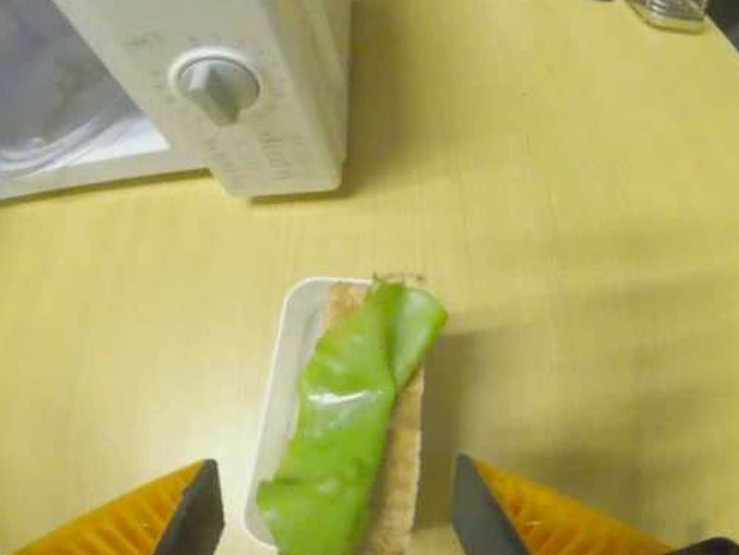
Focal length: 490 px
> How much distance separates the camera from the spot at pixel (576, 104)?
~33.0 cm.
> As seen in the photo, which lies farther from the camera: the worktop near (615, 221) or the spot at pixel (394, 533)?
The worktop near (615, 221).
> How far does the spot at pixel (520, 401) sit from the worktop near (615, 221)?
~14.7 cm.
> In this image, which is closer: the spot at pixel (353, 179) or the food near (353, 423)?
The food near (353, 423).
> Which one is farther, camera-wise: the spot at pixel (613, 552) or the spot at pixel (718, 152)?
The spot at pixel (718, 152).
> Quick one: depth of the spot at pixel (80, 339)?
~30.6 cm.
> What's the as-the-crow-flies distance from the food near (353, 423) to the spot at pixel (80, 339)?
~26.8 cm.
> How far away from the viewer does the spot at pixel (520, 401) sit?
~25.2 cm.
